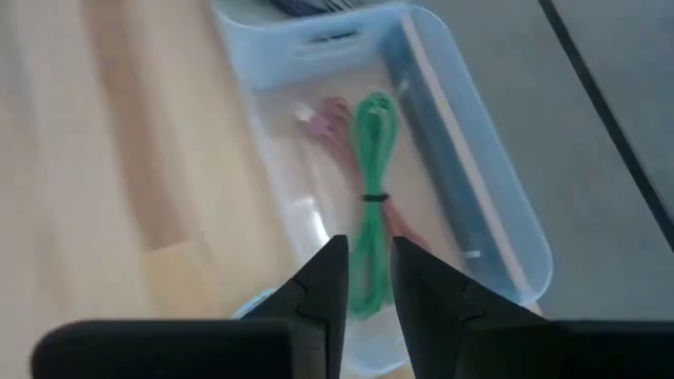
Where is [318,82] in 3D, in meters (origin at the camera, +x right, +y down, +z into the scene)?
(-0.017, -0.091, 0.279)

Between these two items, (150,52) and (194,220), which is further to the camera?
(150,52)

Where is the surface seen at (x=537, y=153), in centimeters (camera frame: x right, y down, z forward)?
(78.4, -16.6, 136.7)

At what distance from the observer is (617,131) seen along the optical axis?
4.796 feet

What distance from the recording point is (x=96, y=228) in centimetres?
22.3

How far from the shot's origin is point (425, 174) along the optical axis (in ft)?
0.904

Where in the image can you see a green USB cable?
(369, 190)

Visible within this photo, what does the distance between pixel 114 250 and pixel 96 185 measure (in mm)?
46

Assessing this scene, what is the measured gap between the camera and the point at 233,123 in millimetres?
259

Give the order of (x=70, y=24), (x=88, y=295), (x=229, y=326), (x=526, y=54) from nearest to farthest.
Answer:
1. (x=229, y=326)
2. (x=88, y=295)
3. (x=70, y=24)
4. (x=526, y=54)

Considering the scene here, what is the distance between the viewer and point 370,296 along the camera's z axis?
23.2cm

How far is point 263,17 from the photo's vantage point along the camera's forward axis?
0.942ft

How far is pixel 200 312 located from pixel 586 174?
1.596m

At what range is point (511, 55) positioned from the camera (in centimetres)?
147.9

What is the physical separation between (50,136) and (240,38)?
0.495 feet

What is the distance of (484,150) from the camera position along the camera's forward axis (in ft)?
0.709

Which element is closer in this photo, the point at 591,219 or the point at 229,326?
the point at 229,326

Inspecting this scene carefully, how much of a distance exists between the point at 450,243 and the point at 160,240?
0.672 feet
